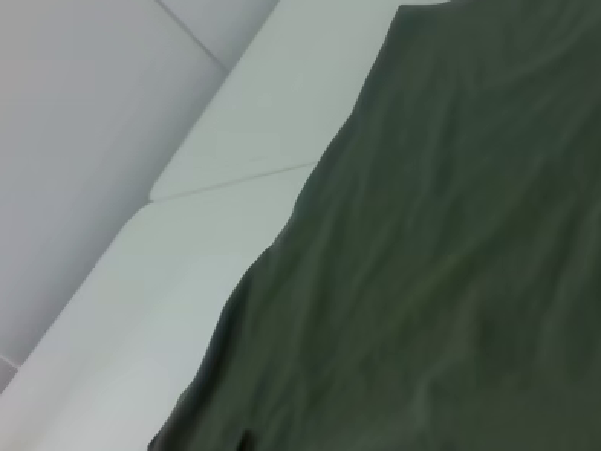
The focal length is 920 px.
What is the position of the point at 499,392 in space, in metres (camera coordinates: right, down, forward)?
(0.084, 0.070, 0.391)

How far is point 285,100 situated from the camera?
84.1cm

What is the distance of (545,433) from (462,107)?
273 mm

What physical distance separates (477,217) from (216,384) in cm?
19.6

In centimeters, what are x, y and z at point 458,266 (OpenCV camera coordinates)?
(8.0, 2.1, 47.3)

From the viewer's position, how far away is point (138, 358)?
0.693 meters

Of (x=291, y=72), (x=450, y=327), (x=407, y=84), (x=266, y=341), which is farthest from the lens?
(x=291, y=72)

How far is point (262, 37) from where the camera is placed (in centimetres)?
103.3

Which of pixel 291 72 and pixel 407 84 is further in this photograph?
pixel 291 72

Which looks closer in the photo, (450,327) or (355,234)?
(450,327)

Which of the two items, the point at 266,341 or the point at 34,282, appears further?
the point at 34,282

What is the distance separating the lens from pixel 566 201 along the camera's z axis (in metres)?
0.447

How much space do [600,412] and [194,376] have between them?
295 mm

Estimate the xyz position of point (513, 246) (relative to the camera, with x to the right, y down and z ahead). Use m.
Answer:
(0.104, 0.010, 0.452)

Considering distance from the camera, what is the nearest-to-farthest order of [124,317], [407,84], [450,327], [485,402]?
[485,402]
[450,327]
[407,84]
[124,317]

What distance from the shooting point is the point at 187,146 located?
967 mm

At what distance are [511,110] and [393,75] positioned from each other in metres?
0.164

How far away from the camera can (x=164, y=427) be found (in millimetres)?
569

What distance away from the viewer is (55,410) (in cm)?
74.4

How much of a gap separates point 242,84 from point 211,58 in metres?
0.110

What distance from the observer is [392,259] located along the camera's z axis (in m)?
0.524

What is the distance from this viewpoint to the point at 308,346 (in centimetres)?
52.3

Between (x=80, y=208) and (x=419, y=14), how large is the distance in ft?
1.401
